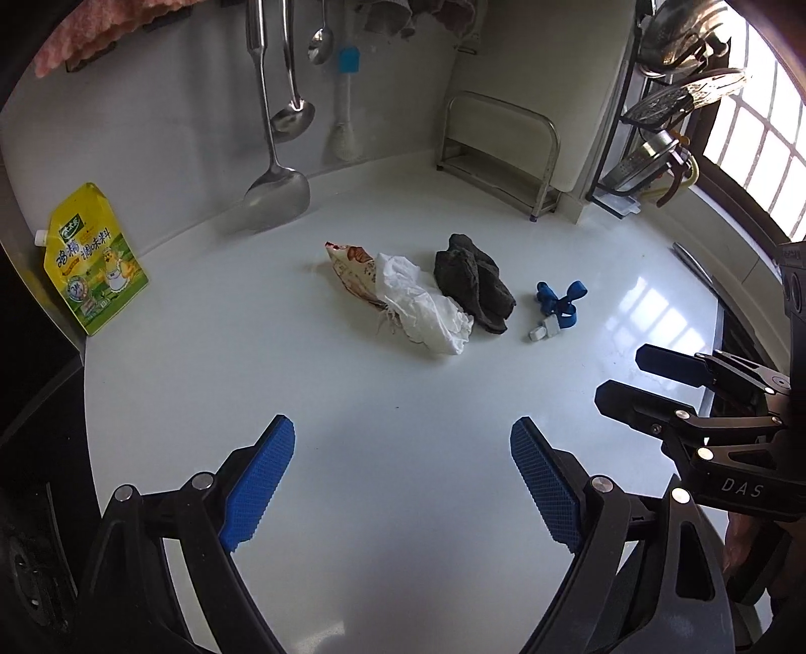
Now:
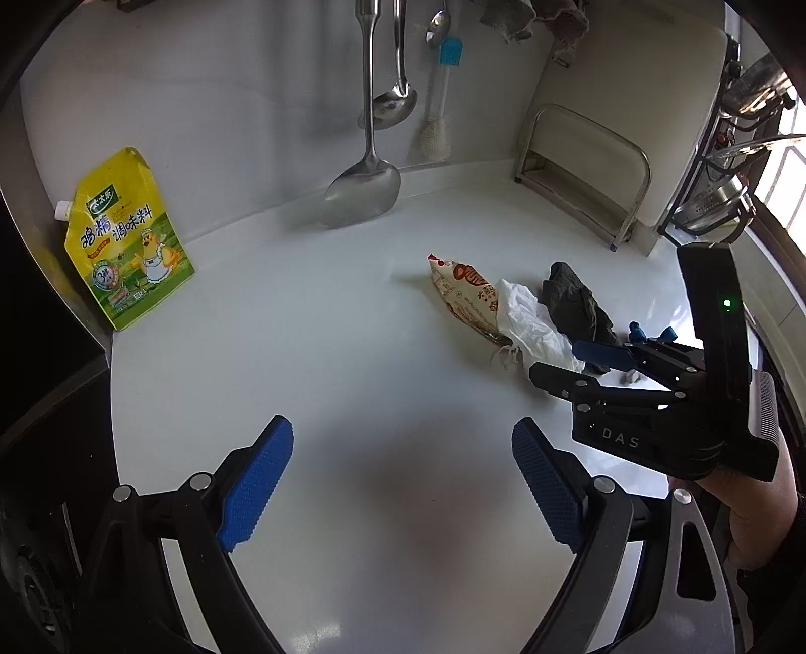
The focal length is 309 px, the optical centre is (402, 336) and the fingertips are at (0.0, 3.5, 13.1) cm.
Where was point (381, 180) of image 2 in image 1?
[290, 185]
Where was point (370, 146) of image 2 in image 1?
[273, 158]
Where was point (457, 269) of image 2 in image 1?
[350, 251]
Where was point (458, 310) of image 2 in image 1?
[350, 286]
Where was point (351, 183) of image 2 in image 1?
[264, 191]
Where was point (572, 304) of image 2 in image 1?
[453, 267]
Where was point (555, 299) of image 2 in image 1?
[442, 266]
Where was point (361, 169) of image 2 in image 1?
[270, 178]
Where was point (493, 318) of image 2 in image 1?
[373, 288]
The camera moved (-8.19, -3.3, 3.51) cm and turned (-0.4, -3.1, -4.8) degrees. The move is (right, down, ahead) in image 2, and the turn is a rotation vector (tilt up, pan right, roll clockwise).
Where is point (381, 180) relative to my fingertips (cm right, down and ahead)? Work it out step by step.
Same point in image 1: (290, 185)
Lens distortion: too large to triangulate
Depth ≈ 30.0 cm
Right of the camera ≈ -2.3 cm
Down from the camera ≈ -16.7 cm
From the fingertips = (right, down, depth) − fingertips = (-2.3, -16.7, 30.0) − (0.0, 3.5, 13.1) = (-2.3, -20.2, 16.9) cm
Between the fingers? no
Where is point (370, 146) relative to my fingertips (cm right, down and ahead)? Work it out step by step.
Same point in image 1: (273, 158)
Lens distortion: too large to triangulate
Depth ≈ 25.3 cm
Right of the camera ≈ -3.1 cm
Down from the camera ≈ -18.1 cm
From the fingertips = (right, down, depth) − fingertips = (-3.1, -18.1, 25.3) − (0.0, 3.5, 13.1) = (-3.1, -21.6, 12.2) cm
Between the fingers? no
